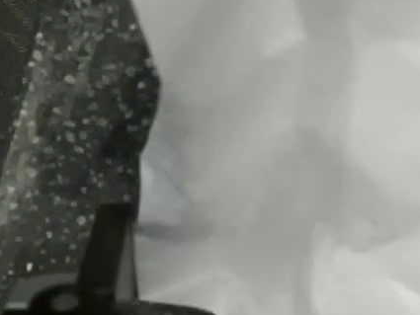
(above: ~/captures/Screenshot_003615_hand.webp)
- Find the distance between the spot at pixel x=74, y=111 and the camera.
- 17.3 cm
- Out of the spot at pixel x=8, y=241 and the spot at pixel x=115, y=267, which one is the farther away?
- The spot at pixel x=8, y=241
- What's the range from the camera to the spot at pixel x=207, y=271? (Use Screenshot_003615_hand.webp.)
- 15.3 cm
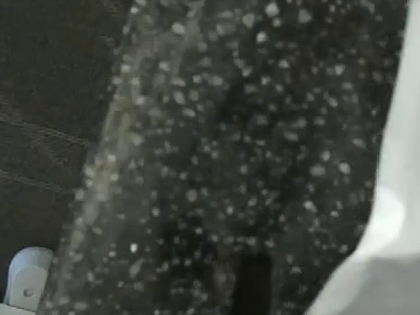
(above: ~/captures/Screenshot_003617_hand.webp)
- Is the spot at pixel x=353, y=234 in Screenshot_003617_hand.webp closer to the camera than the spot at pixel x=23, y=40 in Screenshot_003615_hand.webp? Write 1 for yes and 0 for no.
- 1
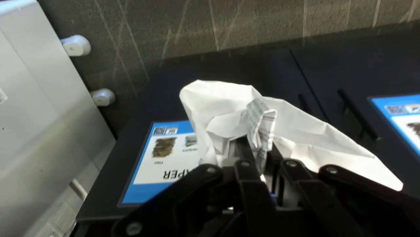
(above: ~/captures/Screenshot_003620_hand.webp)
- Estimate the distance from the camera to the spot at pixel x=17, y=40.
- 71.3 cm
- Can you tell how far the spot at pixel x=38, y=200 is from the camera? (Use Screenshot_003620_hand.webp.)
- 71.3 cm
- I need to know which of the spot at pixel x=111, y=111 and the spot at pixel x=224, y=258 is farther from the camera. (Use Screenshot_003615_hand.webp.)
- The spot at pixel x=111, y=111
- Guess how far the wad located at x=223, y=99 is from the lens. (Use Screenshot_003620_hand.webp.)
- 17.7 cm
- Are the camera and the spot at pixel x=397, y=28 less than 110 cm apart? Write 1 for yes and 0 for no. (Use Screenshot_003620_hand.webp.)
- 1
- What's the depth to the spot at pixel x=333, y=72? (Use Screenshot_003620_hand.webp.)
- 61.6 cm
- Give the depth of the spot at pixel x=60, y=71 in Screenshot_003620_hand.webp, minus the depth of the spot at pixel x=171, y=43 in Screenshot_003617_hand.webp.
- 71.0 cm
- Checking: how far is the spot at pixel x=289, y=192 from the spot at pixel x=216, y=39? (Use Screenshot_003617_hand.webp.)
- 3.7 cm
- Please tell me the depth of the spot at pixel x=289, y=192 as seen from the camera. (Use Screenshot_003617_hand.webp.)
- 16.4 cm
